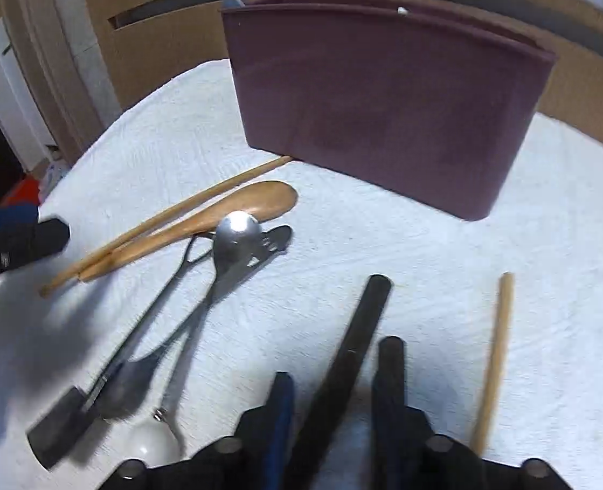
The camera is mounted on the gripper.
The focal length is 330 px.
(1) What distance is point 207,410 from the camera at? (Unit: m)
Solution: 0.123m
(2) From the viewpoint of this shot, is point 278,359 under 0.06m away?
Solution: No
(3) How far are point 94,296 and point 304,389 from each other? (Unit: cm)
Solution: 13.7cm
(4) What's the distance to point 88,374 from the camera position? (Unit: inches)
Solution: 5.4in
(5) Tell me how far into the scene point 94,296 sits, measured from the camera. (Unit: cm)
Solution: 16.9cm
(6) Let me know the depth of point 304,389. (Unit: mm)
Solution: 126mm
